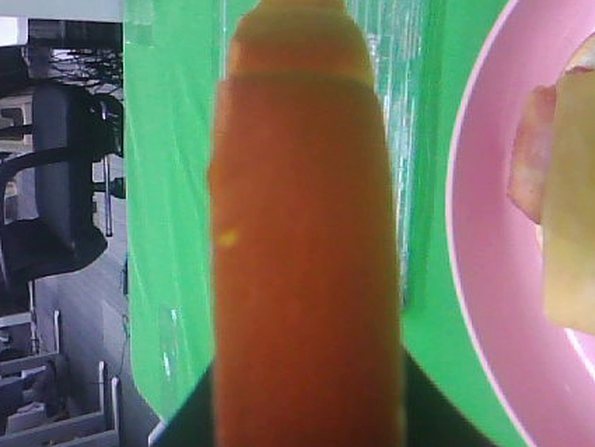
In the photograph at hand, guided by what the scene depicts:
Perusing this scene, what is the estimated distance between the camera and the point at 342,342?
0.068m

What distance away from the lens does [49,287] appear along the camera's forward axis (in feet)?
14.367

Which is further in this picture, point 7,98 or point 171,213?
point 7,98

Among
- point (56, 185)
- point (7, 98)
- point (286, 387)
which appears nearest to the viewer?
point (286, 387)

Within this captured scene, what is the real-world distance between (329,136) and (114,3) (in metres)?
0.673

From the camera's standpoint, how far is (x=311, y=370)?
0.068 metres

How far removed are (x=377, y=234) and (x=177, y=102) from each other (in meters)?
0.538

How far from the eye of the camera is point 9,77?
3487mm

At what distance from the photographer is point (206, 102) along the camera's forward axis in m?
0.536

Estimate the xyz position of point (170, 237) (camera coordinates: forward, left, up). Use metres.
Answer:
(0.627, 0.114, -0.012)

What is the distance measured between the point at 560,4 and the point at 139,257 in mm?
542

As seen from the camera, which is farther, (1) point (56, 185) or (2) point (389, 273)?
(1) point (56, 185)

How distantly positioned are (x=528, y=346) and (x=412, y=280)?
9.3cm

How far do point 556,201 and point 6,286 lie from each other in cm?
190.0

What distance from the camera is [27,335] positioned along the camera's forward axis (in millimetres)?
4865

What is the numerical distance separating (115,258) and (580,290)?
3.121m

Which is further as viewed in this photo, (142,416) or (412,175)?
(142,416)

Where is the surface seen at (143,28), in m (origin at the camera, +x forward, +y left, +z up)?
(0.637, 0.141, 0.178)

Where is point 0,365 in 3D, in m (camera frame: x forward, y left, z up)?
(4.096, 1.715, -0.815)

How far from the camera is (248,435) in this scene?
69 millimetres

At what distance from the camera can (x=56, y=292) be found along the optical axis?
4.214 meters

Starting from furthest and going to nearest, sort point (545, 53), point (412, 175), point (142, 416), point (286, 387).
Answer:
point (142, 416)
point (412, 175)
point (545, 53)
point (286, 387)

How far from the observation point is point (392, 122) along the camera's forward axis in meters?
0.348
